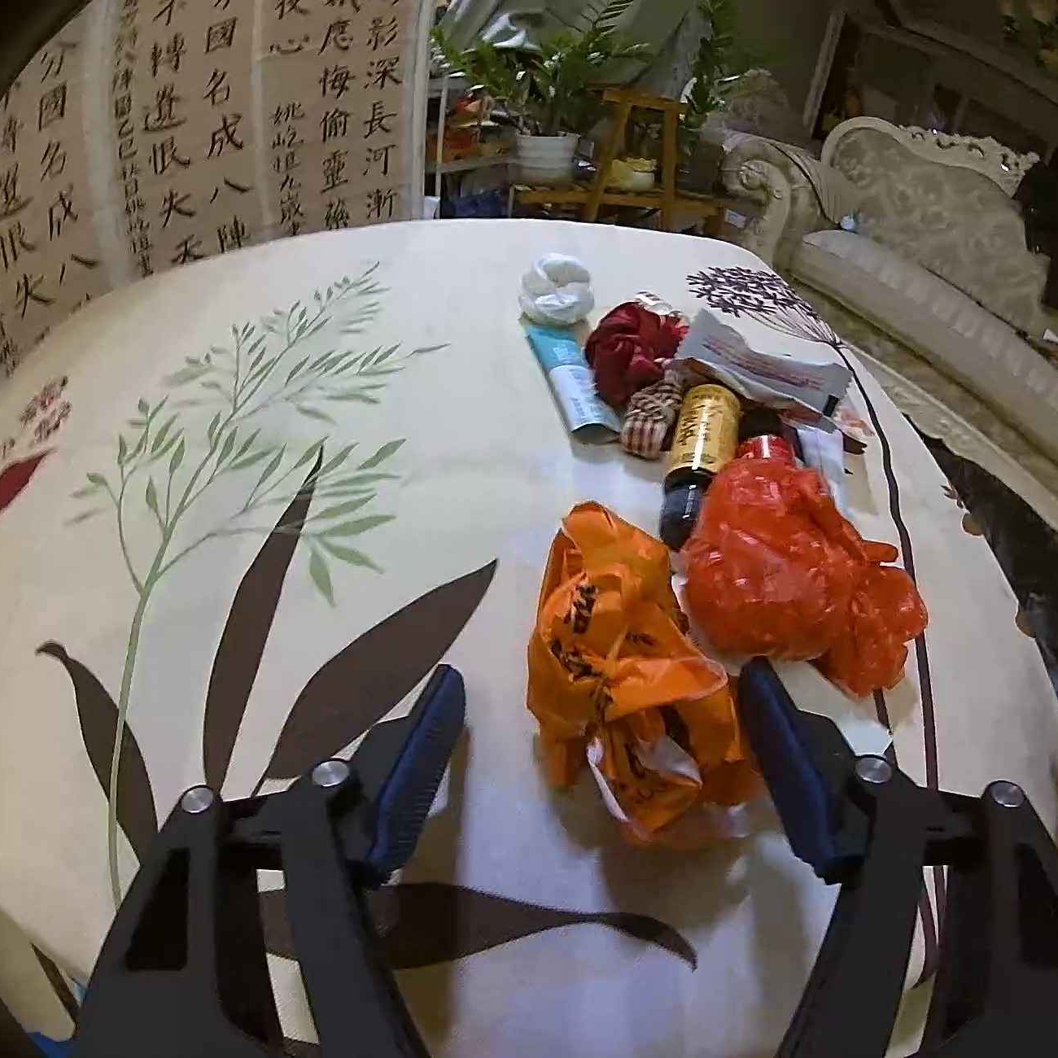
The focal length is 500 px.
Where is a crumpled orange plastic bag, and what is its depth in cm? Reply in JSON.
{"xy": [627, 676], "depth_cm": 9.5}
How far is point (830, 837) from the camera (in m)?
0.062
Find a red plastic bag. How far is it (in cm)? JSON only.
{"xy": [790, 570], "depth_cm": 10.9}
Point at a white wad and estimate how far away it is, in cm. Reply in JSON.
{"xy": [558, 290], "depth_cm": 23.2}
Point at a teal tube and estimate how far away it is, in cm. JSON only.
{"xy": [574, 379], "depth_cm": 20.1}
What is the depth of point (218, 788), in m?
0.094
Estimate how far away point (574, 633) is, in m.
0.099
